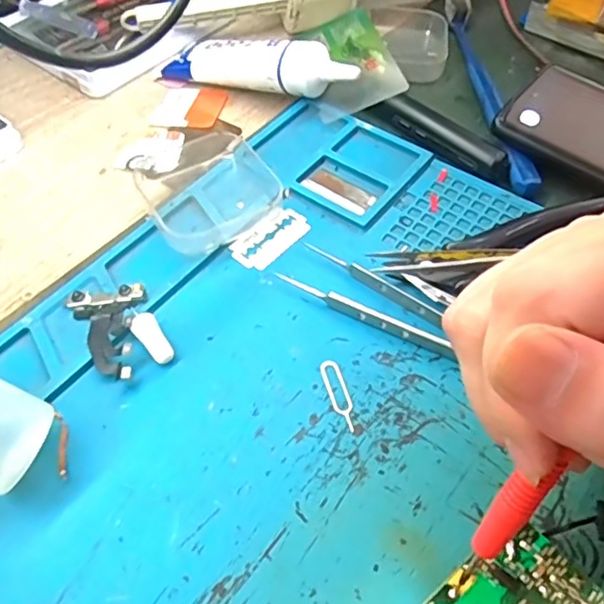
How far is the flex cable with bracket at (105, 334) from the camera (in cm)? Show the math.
Edges: (82, 290), (125, 380)
Actual span parallel to the image plane ≈ 4.3 cm
Span in pixels = √((125 − 82)² + (380 − 290)²) = 100 px
Focal length ≈ 600 px
Distance = focal length × actual span / span in pixels = 600 × 4.3 / 100 = 25.8 cm
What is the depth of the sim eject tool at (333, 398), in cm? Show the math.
Edges: (326, 360), (352, 433)
Actual span parallel to the image plane ≈ 3.2 cm
Span in pixels = √((352 − 326)² + (433 − 360)²) = 77 px
Distance = focal length × actual span / span in pixels = 600 × 3.2 / 77 = 24.9 cm
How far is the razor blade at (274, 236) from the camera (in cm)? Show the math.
Edges: (239, 263), (300, 214)
Actual span parallel to the image plane ≈ 3.9 cm
Span in pixels = √((300 − 239)² + (263 − 214)²) = 78 px
Distance = focal length × actual span / span in pixels = 600 × 3.9 / 78 = 30.0 cm
